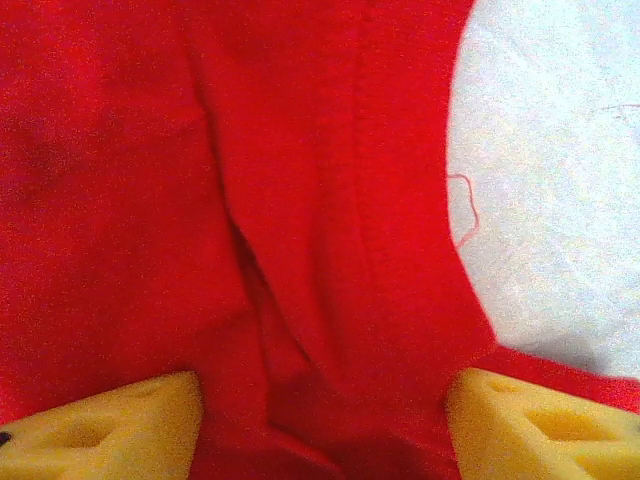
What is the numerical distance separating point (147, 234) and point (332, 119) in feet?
0.14

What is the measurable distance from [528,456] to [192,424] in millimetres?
69

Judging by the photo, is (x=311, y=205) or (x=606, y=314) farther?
(x=606, y=314)

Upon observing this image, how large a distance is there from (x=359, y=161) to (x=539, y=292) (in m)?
0.06

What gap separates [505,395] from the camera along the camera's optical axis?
0.247ft

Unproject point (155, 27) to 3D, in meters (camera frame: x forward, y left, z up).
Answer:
(0.072, 0.030, 0.040)

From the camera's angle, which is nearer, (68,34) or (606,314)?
(68,34)

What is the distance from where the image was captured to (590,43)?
0.256ft

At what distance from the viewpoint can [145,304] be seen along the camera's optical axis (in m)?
0.08

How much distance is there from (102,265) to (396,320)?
2.37 inches

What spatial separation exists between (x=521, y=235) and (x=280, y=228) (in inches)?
2.20

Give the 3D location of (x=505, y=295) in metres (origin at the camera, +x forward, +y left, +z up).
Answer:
(0.095, -0.046, -0.013)

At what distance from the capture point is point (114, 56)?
76 mm

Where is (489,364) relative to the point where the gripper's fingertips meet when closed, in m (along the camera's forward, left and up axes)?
(0.001, -0.040, 0.006)

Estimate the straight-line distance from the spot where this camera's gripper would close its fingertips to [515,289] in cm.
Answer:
5.3

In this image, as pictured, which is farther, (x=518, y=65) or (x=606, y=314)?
(x=606, y=314)

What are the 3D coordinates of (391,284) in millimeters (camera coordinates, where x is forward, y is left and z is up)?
(80, -16, -9)

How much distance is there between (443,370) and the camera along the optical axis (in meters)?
0.08

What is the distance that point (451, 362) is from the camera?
84mm

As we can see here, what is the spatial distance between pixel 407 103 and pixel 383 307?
0.04m

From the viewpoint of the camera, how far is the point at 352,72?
7.2cm

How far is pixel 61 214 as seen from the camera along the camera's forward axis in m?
0.07

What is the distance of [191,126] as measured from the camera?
0.07m

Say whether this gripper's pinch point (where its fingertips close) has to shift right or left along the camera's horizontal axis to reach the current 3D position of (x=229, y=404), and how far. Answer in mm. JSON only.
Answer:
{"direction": "left", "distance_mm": 20}
